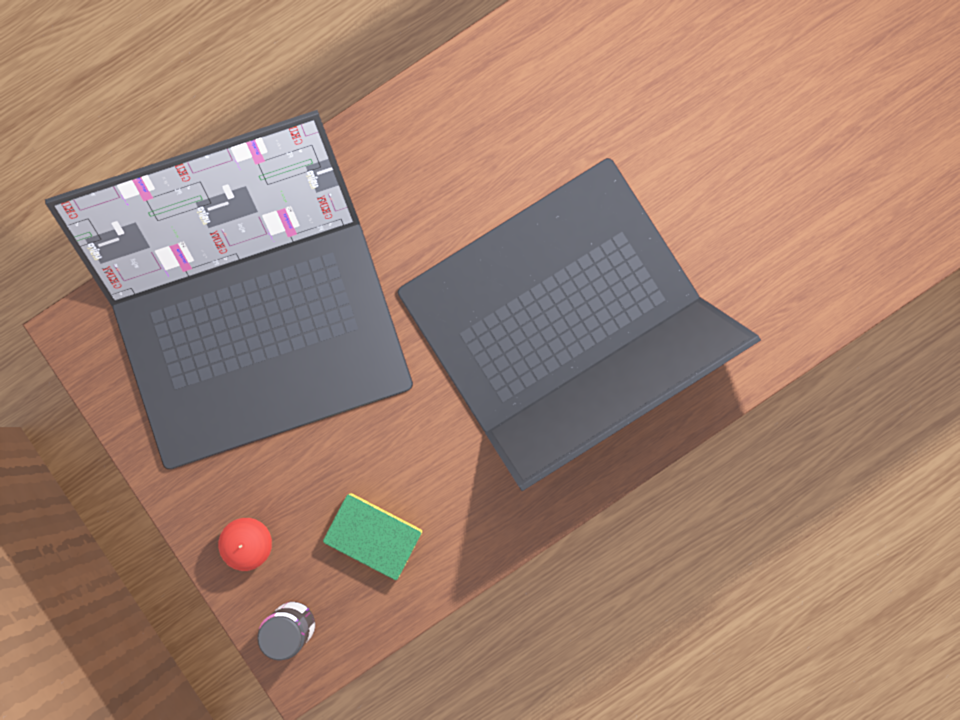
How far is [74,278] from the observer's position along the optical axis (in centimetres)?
273.2

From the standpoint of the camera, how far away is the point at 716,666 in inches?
106.14

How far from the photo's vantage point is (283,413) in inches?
78.48

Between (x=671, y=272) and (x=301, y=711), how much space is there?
2.566 feet

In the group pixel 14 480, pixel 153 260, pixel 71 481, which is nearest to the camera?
pixel 153 260

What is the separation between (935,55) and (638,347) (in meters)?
0.587

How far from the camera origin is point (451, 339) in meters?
1.998

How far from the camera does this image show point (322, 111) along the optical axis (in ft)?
9.013

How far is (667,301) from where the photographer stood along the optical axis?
200.0 cm

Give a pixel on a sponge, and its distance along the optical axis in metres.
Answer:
(372, 536), 1.966 metres

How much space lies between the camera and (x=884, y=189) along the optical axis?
2.019 meters

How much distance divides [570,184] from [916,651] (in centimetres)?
124.3

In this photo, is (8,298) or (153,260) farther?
(8,298)

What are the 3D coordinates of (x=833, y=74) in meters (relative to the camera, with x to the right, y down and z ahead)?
(0.490, -0.396, 2.027)

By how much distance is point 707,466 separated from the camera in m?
2.714

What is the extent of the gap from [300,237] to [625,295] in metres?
0.451

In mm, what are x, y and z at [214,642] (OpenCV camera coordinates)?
(-490, 522, 2699)
